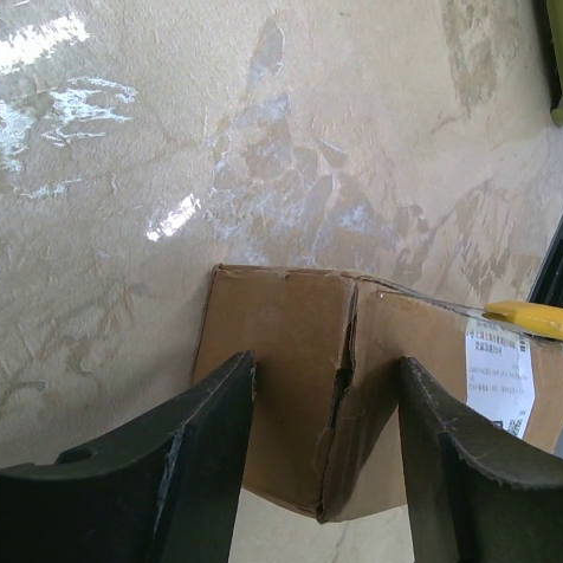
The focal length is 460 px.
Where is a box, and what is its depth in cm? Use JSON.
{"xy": [330, 334], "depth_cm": 13.3}
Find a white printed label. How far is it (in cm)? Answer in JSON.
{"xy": [498, 354], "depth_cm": 21.1}
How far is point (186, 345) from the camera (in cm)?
16.9
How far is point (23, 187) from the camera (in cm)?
12.5
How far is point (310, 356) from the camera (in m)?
0.136
